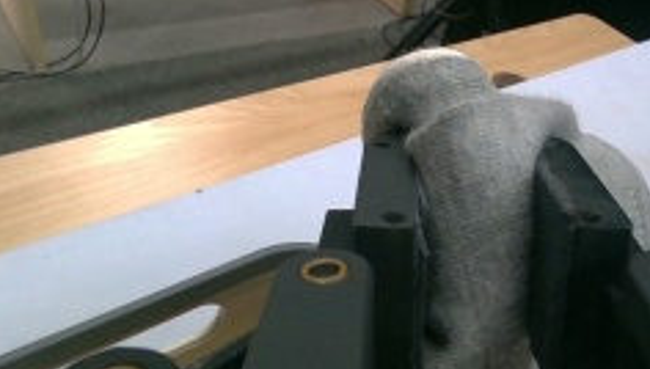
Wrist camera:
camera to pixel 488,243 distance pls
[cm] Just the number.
8.9
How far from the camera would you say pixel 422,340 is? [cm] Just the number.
8.8
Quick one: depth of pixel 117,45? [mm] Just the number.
1726
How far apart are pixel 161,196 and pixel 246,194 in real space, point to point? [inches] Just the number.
2.4
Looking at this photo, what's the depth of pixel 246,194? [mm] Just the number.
406
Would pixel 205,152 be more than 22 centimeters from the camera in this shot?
yes
